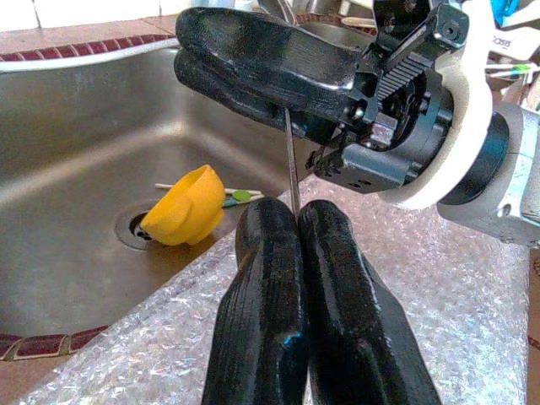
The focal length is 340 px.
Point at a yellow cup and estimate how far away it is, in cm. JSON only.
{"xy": [186, 204], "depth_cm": 37.6}
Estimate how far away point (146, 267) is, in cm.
38.3
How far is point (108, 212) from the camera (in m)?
0.423
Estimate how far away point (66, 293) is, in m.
0.336
